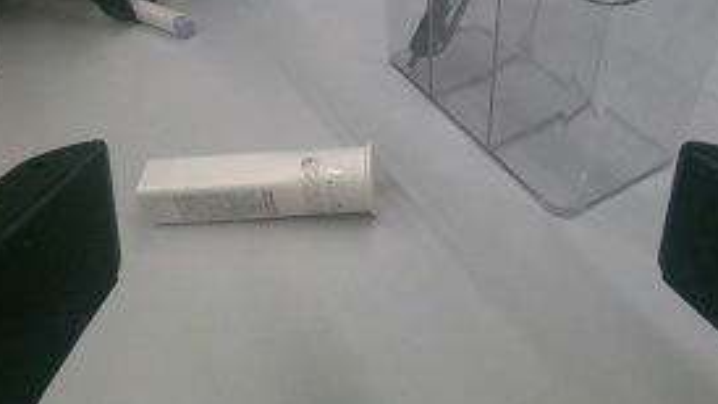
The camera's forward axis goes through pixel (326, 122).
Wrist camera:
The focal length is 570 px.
[request] Suppose the camera sits at the origin with axes x right, y down, z forward. Where, in inches, is the white tube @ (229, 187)?
[reply] (-1.4, 0.9, 8.1)
